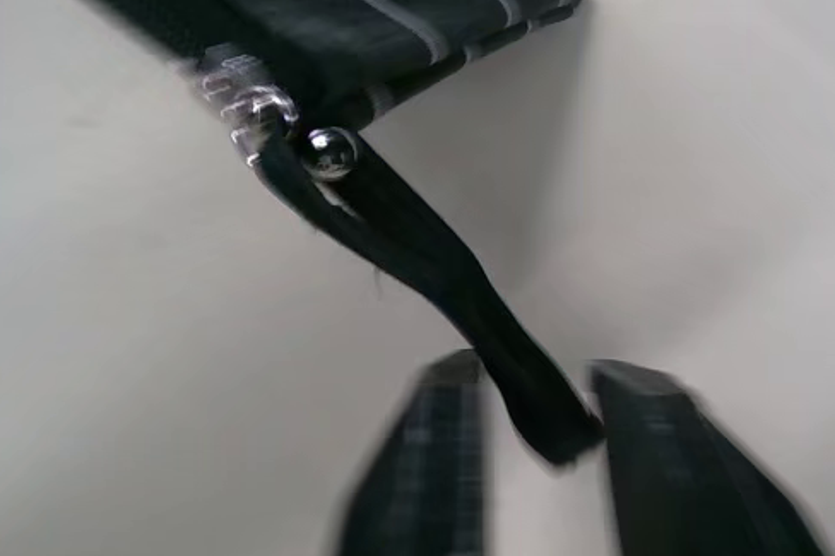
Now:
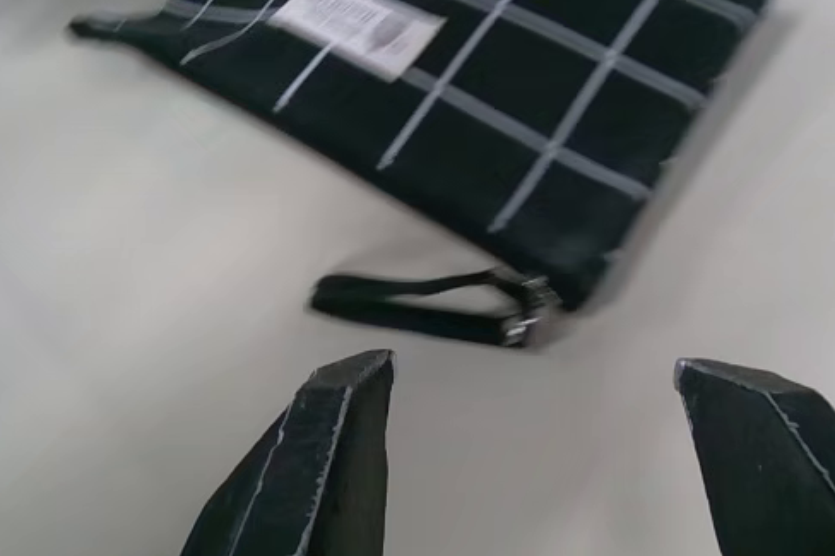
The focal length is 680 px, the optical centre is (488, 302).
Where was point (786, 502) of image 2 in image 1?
on the gripper
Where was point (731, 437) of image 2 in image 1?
on the gripper
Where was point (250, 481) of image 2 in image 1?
on the gripper
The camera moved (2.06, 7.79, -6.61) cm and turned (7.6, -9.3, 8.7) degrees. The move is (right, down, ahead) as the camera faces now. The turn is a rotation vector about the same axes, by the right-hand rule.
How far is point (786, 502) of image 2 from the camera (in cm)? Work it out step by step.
Same point in image 1: it moves with the camera, so can't triangulate
Estimated depth ≈ 7.1 cm
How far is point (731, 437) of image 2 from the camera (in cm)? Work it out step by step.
Same point in image 1: it moves with the camera, so can't triangulate
Estimated depth ≈ 8.5 cm
